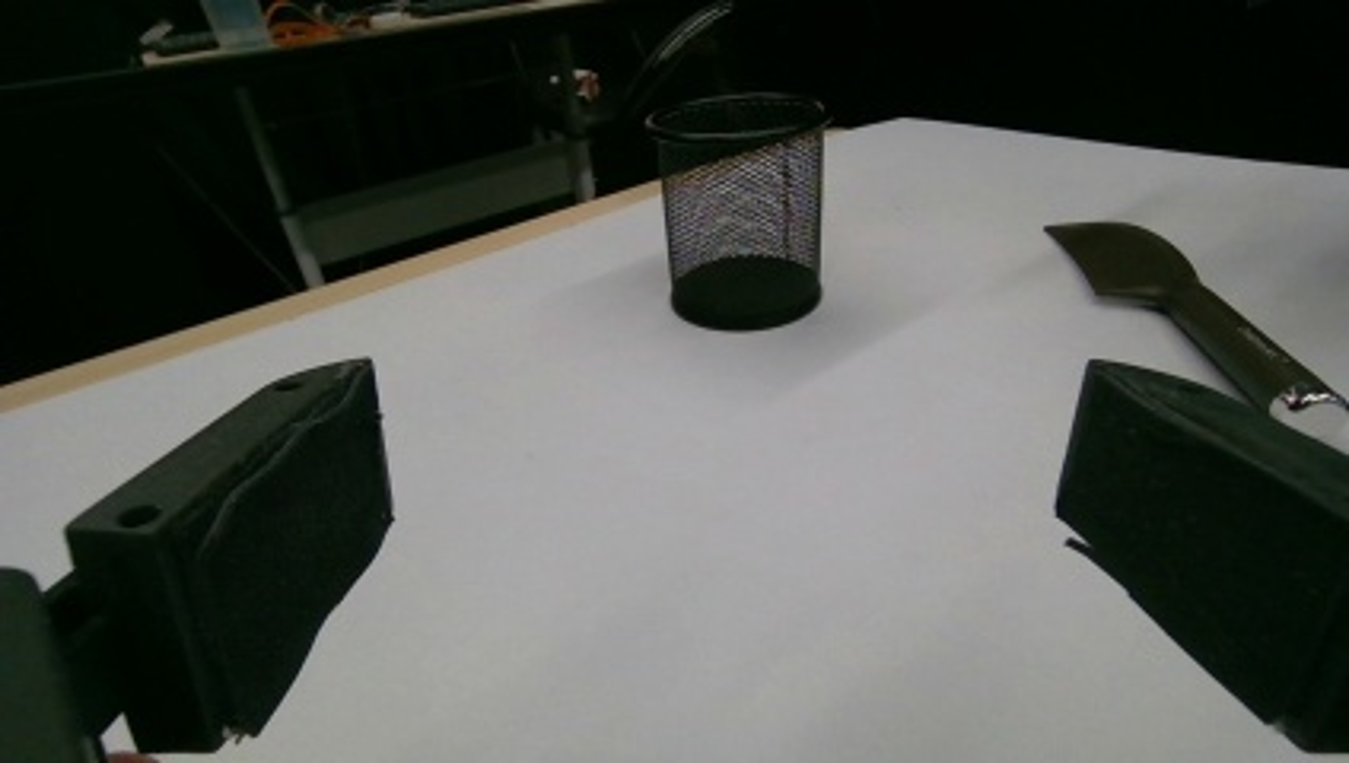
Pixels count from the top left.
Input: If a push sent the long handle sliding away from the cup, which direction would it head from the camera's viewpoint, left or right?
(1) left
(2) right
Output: 2
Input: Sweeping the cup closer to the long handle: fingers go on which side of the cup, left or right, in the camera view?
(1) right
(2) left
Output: 2
